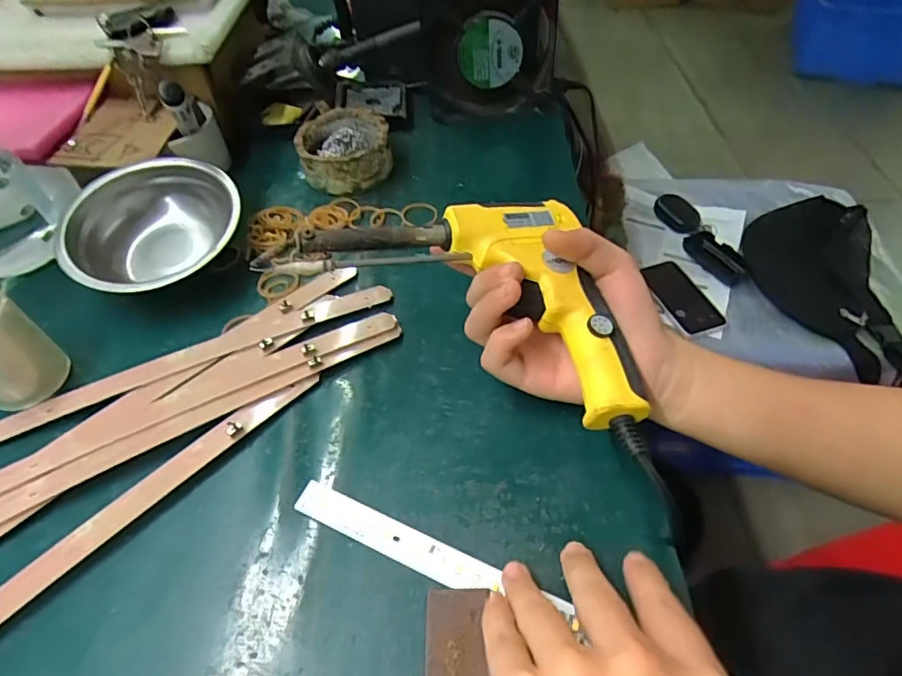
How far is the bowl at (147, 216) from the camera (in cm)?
40.5
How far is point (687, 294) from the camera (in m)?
0.814
